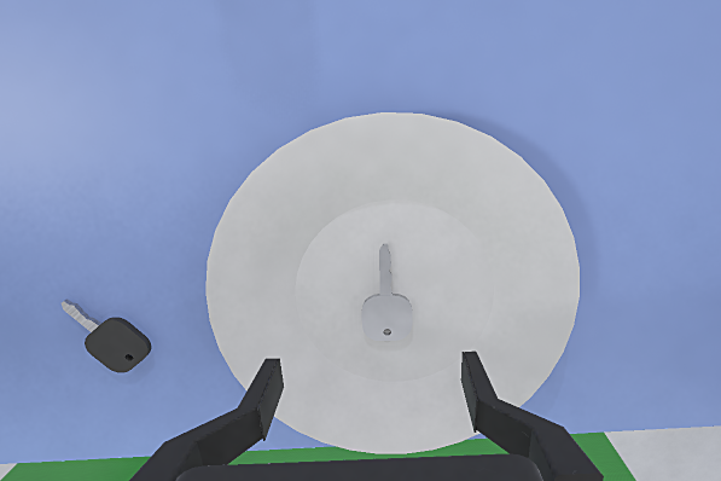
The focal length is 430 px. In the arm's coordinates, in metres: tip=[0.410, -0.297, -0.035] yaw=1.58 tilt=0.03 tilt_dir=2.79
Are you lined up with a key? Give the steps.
Key: pixel (387, 307)
Spot straight below the gripper: (374, 321)
Gap right in the image ~ 0.007 m
Gap up in the image ~ 0.007 m
Image right, in the arm's axes = (cos(yaw), sin(yaw)) = (cos(1.58), sin(1.58)) = (-0.009, 1.000)
Image up, in the arm's axes = (-sin(yaw), cos(yaw)) = (-1.000, -0.009)
Move = gap right * image right + gap up * image up = 0.007 * (-0.009, 1.000) + 0.007 * (-1.000, -0.009) = (-0.007, 0.007) m
Goal = tip + move = (0.410, -0.297) + (-0.007, 0.007) = (0.403, -0.290) m
Distance to move = sqrt((-0.007)**2 + 0.007**2) = 0.010 m
Lined up (within 0.02 m)? 0.010 < 0.02, so yes
